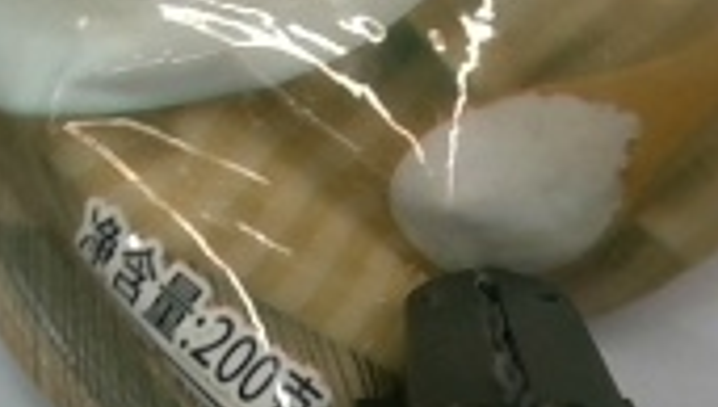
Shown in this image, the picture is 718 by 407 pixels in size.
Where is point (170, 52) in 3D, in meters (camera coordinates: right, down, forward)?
(-0.023, -0.018, 0.114)

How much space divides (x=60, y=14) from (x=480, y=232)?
0.195 feet

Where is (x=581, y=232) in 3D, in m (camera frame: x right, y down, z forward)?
(0.025, 0.003, 0.101)

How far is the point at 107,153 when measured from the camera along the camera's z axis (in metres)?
0.11

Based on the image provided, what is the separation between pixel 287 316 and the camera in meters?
0.10

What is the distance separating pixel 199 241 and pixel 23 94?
32 mm

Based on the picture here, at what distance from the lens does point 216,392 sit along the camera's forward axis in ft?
0.31

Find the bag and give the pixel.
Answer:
(686, 48)

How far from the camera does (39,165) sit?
11.0 centimetres

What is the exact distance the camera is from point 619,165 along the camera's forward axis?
10.0 centimetres

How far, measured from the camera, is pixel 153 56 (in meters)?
0.11

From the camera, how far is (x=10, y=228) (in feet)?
0.36

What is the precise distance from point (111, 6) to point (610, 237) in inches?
2.65

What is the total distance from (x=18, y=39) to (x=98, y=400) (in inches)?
1.88

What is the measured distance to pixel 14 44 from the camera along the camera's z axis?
0.384 ft
